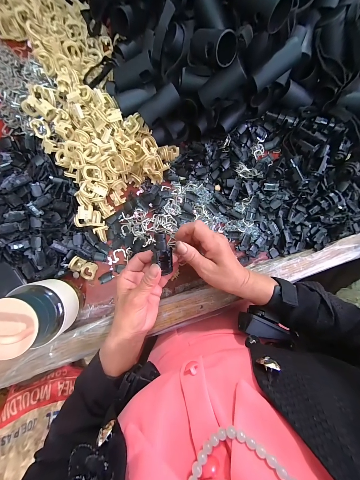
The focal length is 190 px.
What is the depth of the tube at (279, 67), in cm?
24.9
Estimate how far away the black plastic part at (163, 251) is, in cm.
24.2
